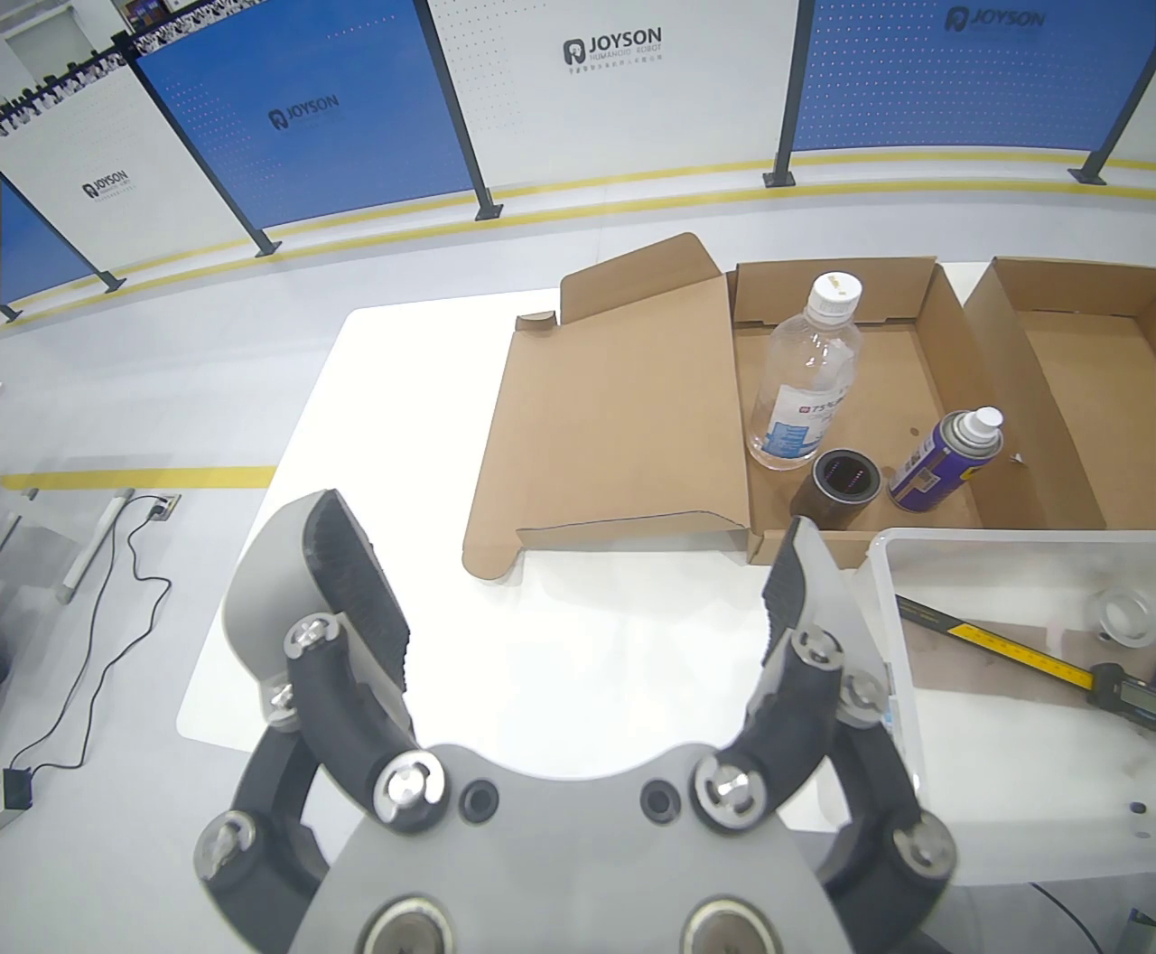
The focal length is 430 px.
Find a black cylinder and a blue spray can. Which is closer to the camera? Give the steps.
Black cylinder: pixel (845, 485), depth: about 34.8 cm
Blue spray can: pixel (946, 454), depth: about 31.0 cm
Compare the depths: 31.0 < 34.8
Closer to the camera: blue spray can
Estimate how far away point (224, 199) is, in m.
2.370
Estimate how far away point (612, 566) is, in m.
0.404
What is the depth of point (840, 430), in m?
0.426
